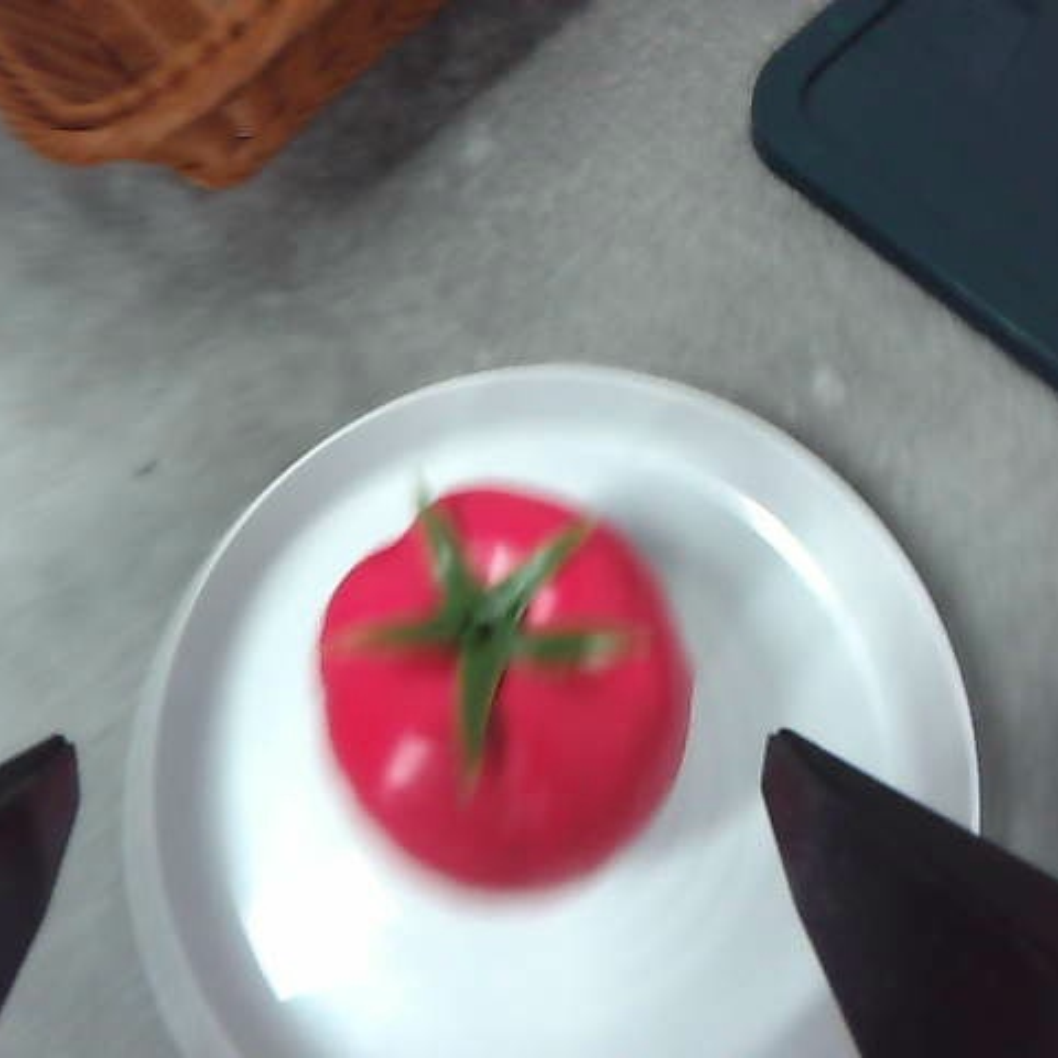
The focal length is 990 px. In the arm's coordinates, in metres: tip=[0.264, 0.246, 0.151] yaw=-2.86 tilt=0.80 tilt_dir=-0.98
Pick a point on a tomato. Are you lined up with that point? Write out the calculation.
Tomato: pixel (503, 686)
Going straight down, the gripper lands at: (524, 815)
Gap right in the image ≈ -0.002 m
Gap up in the image ≈ 0.022 m
Image right, in the arm's axes = (cos(yaw), sin(yaw)) = (cos(-2.86), sin(-2.86)) = (-0.961, -0.278)
Image up, in the arm's axes = (-sin(yaw), cos(yaw)) = (0.278, -0.961)
Move = gap right × image right + gap up × image up = -0.002 × (-0.961, -0.278) + 0.022 × (0.278, -0.961) = (0.008, -0.021) m
Target = tip + move = (0.264, 0.246) + (0.008, -0.021) = (0.272, 0.225) m
Length of the move = √(0.008² + (-0.021)²) = 0.022 m
Lined up (within 0.02 m)? 0.022 ≥ 0.02, so no
